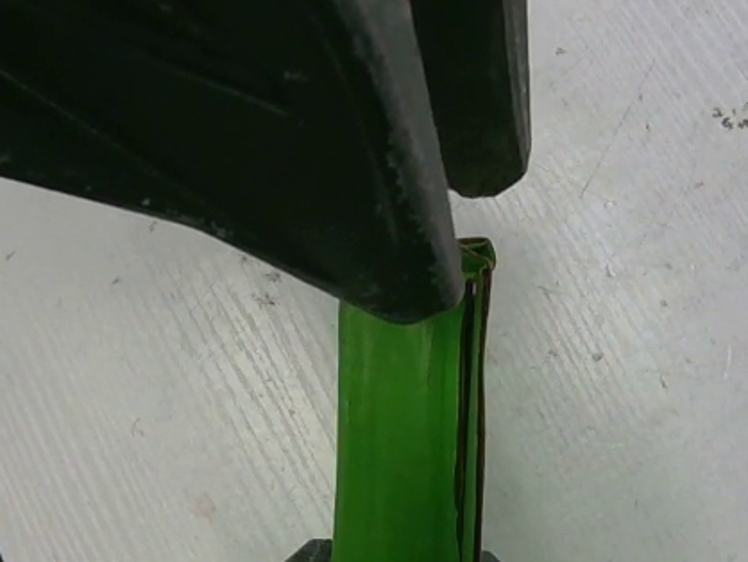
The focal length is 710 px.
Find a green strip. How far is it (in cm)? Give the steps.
Pixel: (408, 484)
Edges: (336, 486), (481, 492)
Span in pixels = sqrt((481 - 336)^2 + (492 - 486)^2) = 145 px
Actual span ≈ 2.2 cm
Distance = focal length * actual span / span in pixels = 710 * 2.2 / 145 = 10.8 cm
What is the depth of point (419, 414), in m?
0.105
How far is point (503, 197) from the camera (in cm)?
21.5
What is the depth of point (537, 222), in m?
0.213
